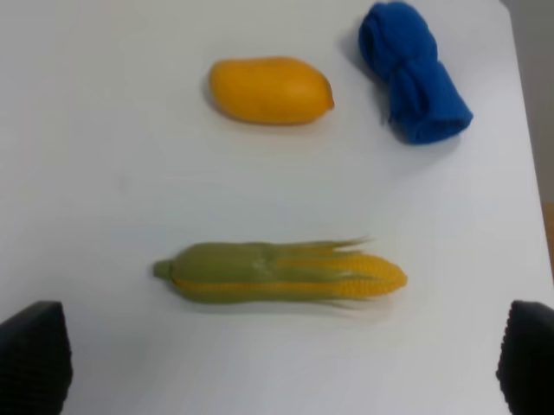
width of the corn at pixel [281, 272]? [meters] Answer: Close to 0.045 meters.
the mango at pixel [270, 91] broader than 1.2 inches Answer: yes
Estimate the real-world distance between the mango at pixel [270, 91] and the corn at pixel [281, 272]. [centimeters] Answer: It comes to 17.1 centimeters.
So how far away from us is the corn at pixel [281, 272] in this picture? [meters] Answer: Around 0.408 meters.
